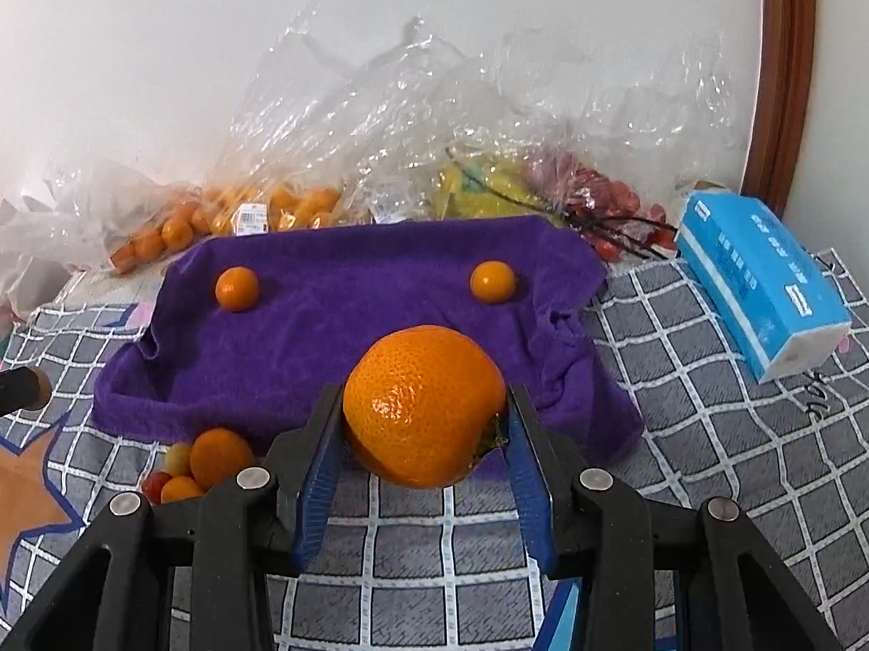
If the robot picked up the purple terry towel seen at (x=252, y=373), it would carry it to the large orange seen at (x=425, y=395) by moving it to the right in the frame.
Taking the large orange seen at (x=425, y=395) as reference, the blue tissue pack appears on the right side in the photo.
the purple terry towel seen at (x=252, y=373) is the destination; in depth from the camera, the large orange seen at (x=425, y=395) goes farther
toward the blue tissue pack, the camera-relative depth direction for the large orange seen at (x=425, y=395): farther
